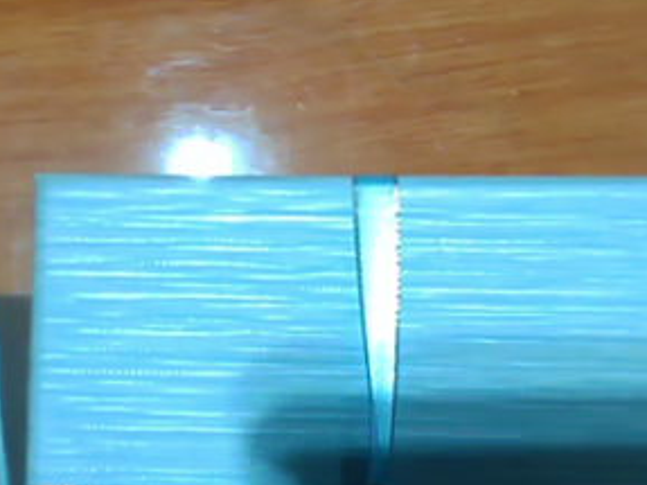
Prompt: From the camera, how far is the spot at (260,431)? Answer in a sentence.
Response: The spot at (260,431) appears at a camera distance of 161 mm.

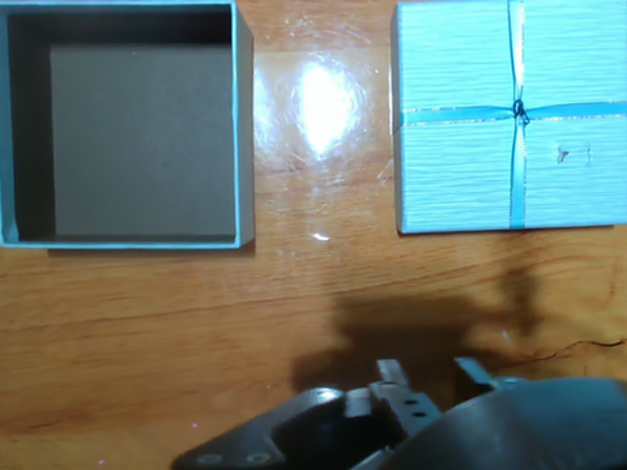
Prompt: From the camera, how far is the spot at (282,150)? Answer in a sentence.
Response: The spot at (282,150) appears at a camera distance of 427 mm.

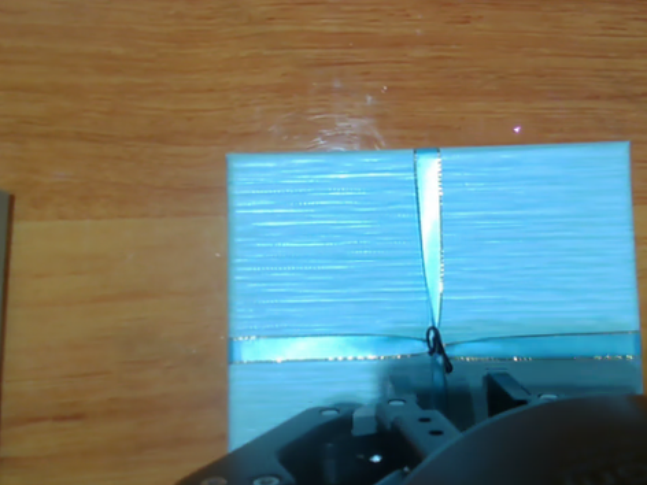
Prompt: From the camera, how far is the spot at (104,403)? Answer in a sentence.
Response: The spot at (104,403) appears at a camera distance of 265 mm.

